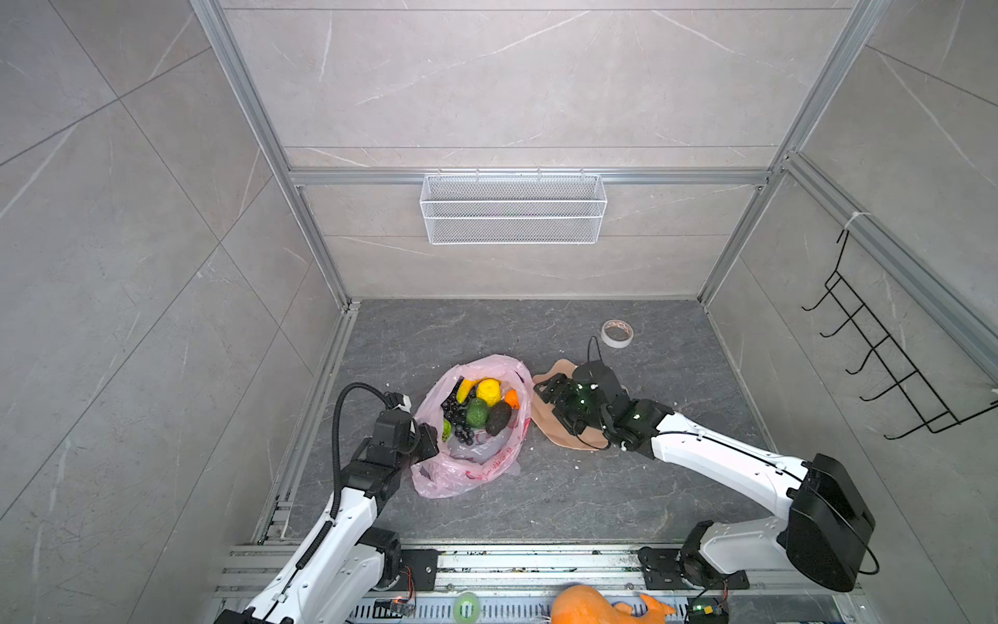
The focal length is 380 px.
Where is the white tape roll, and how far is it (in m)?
(609, 341), 1.109 m
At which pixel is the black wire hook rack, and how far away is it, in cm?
(890, 355), 68.3 cm
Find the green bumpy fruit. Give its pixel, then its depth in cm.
(477, 412), 91.3 cm
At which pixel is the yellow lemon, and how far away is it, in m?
(490, 389), 0.955 m
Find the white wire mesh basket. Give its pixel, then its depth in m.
(564, 216), 0.893 m
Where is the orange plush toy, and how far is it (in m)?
(574, 604), 0.651 m
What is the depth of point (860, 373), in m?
0.726
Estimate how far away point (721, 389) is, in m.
1.027
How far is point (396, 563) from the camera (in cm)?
68.3
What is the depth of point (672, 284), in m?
1.227
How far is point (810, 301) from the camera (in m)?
0.861
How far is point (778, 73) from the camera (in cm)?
77.9
